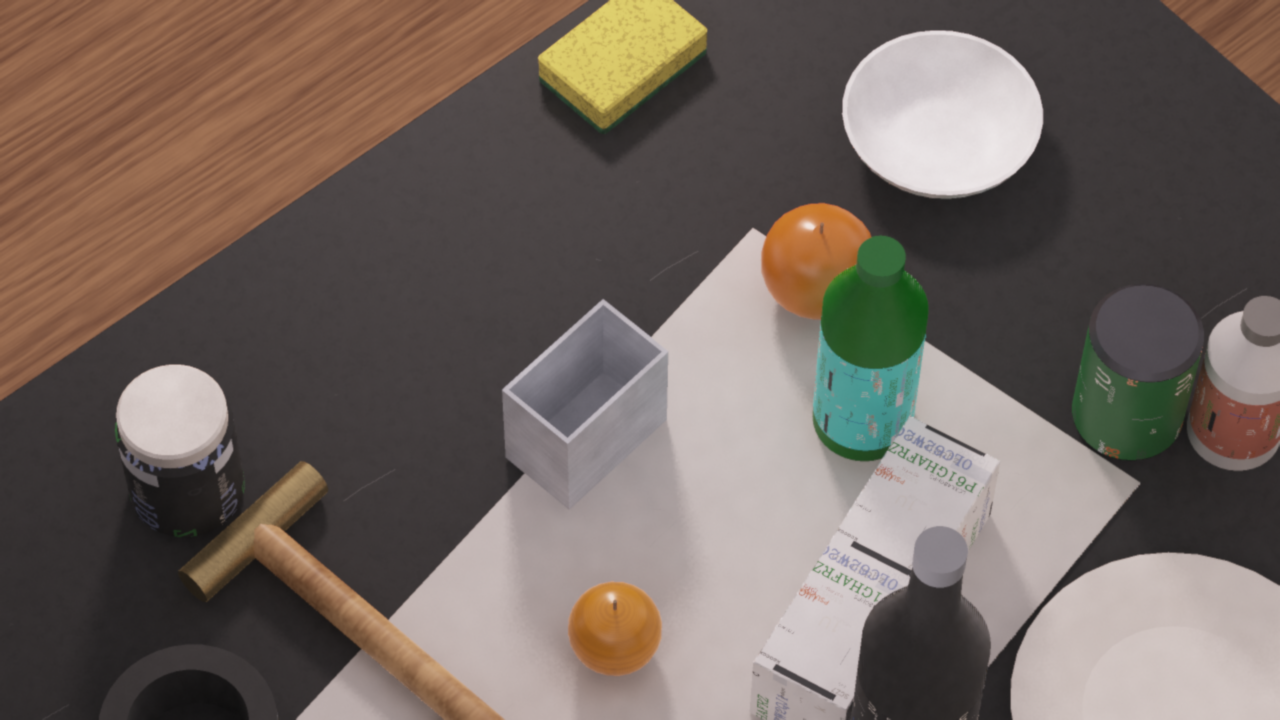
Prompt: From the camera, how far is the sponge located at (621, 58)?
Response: 2.54 metres.

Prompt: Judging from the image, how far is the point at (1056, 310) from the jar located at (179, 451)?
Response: 0.61 metres.

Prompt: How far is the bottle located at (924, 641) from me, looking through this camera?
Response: 2.08 metres.

